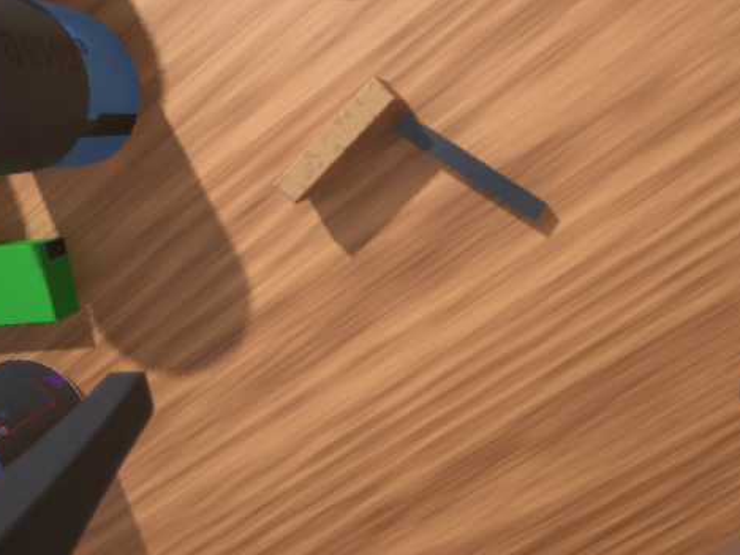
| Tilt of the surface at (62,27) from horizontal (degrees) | 90 |
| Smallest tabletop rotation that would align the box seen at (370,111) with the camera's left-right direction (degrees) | 46 |
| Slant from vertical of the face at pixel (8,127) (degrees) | 0 |
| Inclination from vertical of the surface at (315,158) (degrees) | 90 |
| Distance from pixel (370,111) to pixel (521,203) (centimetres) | 8.1 |
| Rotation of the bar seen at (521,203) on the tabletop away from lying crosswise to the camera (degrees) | 31 |
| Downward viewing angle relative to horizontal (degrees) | 73 |
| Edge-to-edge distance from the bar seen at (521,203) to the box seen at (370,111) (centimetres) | 0.4 |
